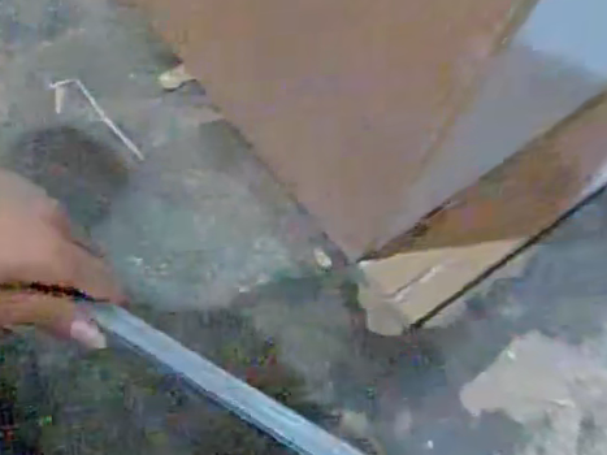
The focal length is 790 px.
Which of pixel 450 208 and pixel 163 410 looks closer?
pixel 163 410

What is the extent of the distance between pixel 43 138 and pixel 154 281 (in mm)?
180

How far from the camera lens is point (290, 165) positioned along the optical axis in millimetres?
744

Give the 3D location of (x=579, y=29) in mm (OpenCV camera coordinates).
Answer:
(269, -196, 867)

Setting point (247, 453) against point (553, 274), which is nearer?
point (247, 453)

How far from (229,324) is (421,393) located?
17.0cm

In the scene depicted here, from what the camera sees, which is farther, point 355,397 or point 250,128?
point 250,128

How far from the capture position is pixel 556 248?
755 millimetres

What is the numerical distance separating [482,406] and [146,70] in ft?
1.442

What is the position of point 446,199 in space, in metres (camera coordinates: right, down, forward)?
(0.124, -0.023, 0.741)

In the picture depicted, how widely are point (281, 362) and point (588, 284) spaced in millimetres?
281

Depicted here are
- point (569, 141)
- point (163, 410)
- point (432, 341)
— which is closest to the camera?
point (163, 410)

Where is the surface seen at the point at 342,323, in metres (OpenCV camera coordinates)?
(0.032, 0.084, 0.696)

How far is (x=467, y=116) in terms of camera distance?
0.775 meters

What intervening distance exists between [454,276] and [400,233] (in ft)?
0.192

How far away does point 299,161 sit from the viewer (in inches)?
29.34

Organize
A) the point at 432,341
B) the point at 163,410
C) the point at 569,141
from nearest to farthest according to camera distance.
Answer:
the point at 163,410
the point at 432,341
the point at 569,141

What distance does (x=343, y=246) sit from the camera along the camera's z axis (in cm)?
71.8

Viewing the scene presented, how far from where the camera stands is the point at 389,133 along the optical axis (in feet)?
2.489

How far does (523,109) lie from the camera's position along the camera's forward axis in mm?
790

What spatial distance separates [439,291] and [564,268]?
0.119 meters

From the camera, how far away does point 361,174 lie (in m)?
0.741

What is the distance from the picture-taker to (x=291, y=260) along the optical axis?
0.713 metres
